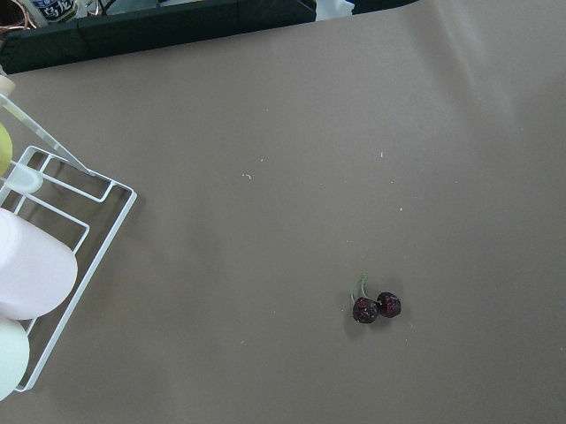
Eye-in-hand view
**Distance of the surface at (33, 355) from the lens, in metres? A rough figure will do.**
0.41m.

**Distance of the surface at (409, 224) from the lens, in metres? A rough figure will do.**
0.48m.

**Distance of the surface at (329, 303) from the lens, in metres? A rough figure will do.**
0.45m.

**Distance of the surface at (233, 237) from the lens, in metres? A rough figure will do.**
0.46m.

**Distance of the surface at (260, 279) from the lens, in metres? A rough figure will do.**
0.45m.

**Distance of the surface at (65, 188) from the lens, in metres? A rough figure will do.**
0.46m.

